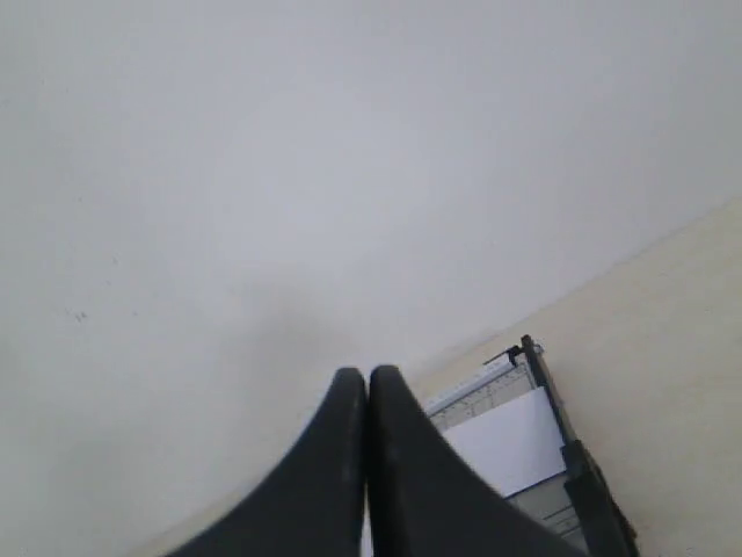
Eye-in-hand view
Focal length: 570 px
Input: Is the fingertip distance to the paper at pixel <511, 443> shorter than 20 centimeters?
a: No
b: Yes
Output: a
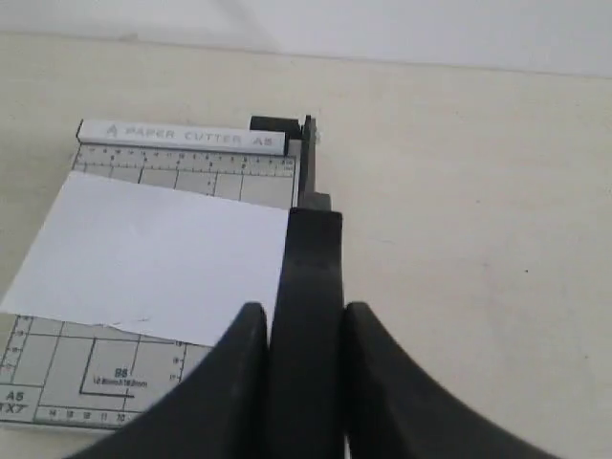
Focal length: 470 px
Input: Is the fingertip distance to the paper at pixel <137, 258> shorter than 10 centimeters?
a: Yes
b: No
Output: b
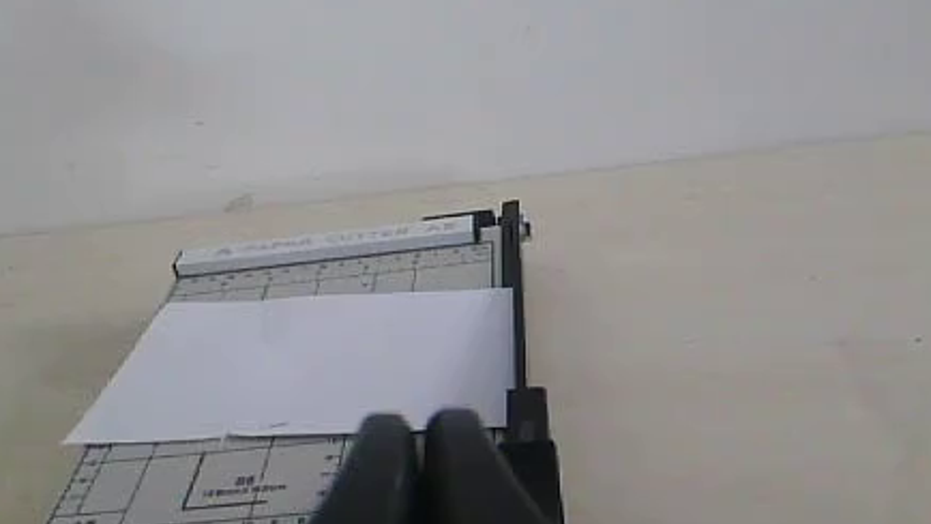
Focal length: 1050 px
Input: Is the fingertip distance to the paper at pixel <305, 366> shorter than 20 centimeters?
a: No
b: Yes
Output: a
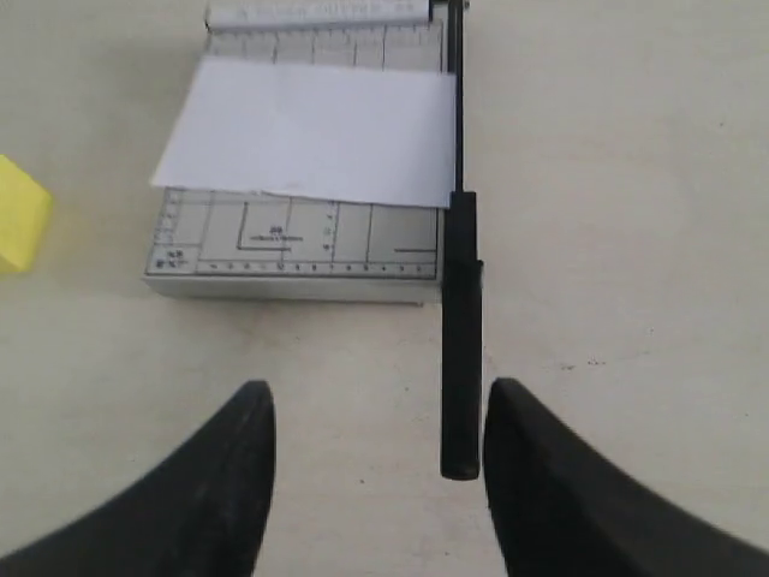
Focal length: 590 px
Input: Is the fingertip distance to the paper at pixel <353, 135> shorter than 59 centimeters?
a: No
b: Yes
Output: b
